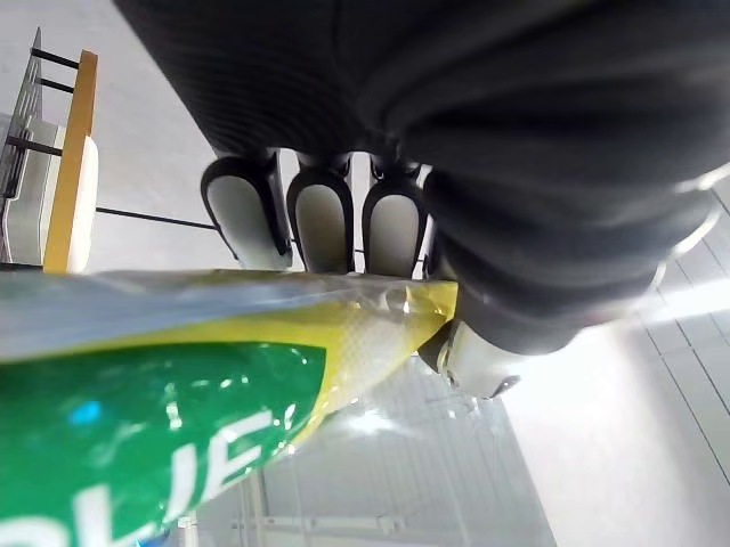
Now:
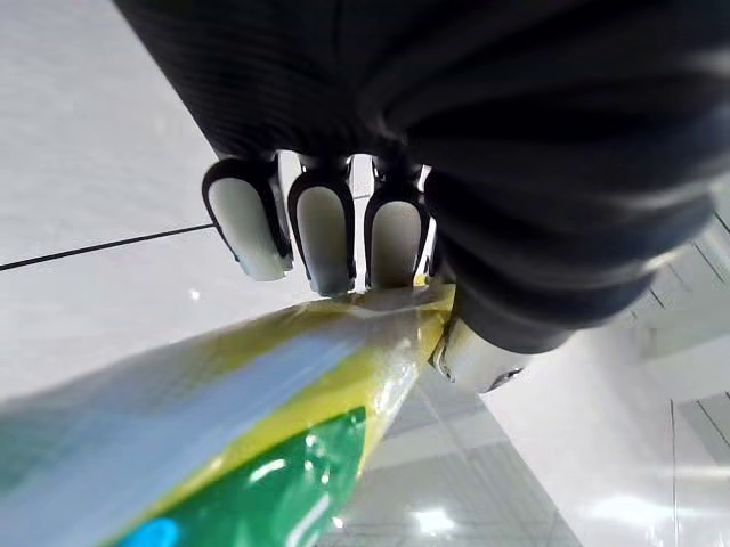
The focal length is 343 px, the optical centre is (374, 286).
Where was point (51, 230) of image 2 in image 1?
[189, 199]
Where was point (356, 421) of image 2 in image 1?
on the gripper
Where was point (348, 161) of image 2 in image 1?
on the gripper
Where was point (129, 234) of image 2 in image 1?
hidden
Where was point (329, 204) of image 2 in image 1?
on the gripper
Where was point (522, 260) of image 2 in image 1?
on the gripper
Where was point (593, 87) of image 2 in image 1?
on the gripper
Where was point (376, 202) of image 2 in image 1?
on the gripper
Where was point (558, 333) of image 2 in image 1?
on the gripper
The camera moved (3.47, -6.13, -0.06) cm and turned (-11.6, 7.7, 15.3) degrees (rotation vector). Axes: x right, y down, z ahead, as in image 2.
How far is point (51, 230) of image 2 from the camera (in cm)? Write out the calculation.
Match in image 1: (189, 199)
Lens distortion: small
Corrected for the turn = (189, 199) rotated by (11.6, -7.7, -15.3) degrees = (80, 178)
Parallax in y = 178 - 230 = -52 px
Pixels from centre = 178 - 286 = -108 px
Depth = (focal length · move down - pixels from centre · move ahead) / parallax = (343 · (-6.13) - (-108) · (-0.06)) / (-52) = (-2102.59 - 6.48) / (-52) = -2109.07 / (-52) = 40.6 cm
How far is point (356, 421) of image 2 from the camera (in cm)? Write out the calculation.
Match in image 1: it moves with the camera, so can't triangulate
Depth by eye ≈ 7.8 cm
